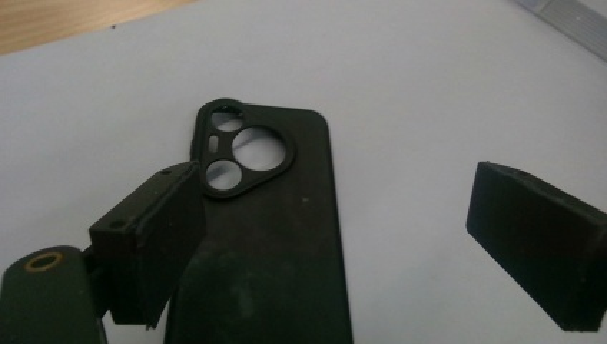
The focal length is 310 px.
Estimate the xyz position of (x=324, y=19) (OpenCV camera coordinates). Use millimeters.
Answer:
(18, -126, 256)

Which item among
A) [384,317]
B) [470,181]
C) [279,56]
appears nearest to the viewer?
[384,317]

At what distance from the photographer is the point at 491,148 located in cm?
22.0

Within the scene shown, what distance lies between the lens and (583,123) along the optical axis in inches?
10.03

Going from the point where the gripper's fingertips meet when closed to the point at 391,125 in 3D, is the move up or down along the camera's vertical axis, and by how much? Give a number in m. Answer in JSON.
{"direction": "up", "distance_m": 0.038}

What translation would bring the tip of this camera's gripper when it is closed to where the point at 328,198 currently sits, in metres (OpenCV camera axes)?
(0.003, 0.008, 0.051)

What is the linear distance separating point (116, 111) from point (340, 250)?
14.7 centimetres

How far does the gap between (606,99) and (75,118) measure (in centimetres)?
41.5

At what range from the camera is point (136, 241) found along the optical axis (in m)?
0.061

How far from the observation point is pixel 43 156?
155 millimetres

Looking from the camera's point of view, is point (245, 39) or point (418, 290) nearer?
point (418, 290)

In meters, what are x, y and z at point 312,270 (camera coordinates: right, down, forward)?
(0.005, 0.046, 0.144)

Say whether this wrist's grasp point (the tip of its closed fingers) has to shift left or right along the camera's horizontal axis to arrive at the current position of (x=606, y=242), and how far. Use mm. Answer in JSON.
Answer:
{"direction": "right", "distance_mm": 50}

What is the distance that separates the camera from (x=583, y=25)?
1.104 ft

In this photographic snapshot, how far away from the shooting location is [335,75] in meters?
0.225

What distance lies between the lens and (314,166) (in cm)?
17.1

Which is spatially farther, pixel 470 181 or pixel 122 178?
pixel 470 181

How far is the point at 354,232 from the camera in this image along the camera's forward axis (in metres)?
0.168

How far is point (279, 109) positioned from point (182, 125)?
5.8 cm

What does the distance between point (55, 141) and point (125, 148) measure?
0.113ft

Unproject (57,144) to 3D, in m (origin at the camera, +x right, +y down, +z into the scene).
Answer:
(-0.127, -0.014, 0.160)

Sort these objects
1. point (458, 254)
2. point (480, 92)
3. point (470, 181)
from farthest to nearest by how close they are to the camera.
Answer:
point (480, 92) → point (470, 181) → point (458, 254)

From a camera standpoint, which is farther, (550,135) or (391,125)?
(550,135)

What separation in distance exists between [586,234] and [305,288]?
103 mm

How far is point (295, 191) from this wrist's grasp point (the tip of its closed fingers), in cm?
5.1

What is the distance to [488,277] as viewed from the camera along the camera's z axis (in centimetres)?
17.1

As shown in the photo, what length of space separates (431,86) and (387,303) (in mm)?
168
